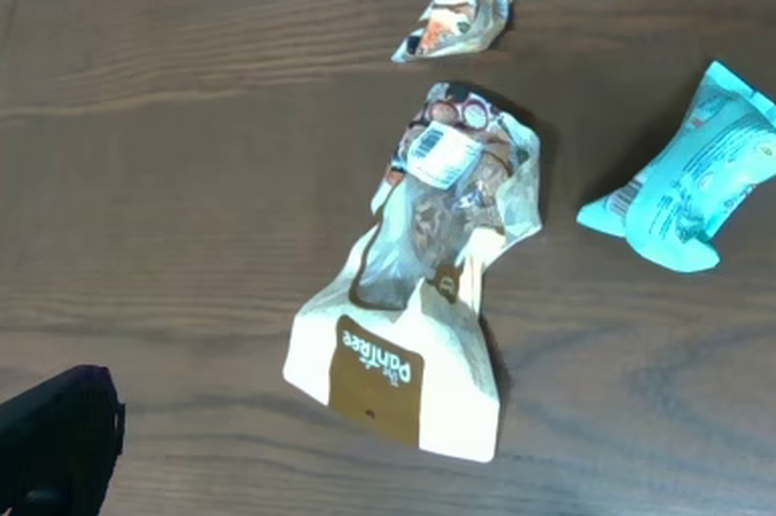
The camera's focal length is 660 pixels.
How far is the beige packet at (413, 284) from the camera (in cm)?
41.2
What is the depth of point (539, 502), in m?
0.37
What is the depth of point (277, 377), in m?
0.44
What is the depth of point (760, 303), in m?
0.36
